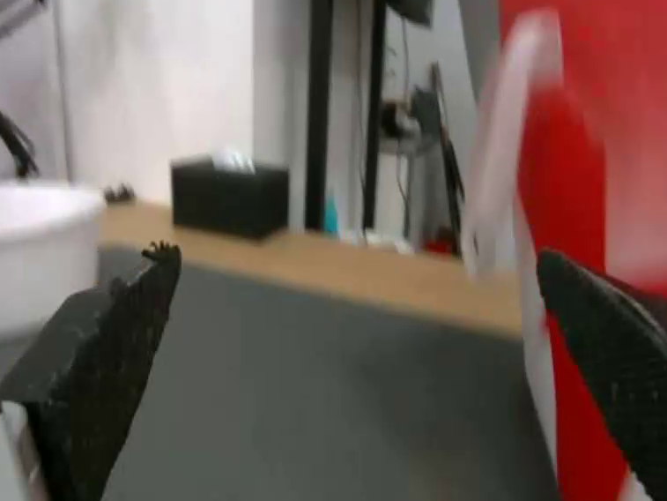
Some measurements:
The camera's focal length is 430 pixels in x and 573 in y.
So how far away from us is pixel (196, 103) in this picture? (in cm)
93.2 centimeters
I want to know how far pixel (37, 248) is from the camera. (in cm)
43.9 centimeters
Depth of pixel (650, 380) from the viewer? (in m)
0.085 meters
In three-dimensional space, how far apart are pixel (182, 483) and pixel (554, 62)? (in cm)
31.7 centimeters
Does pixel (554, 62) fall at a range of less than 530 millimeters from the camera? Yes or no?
Yes
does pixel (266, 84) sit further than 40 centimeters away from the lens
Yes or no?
Yes
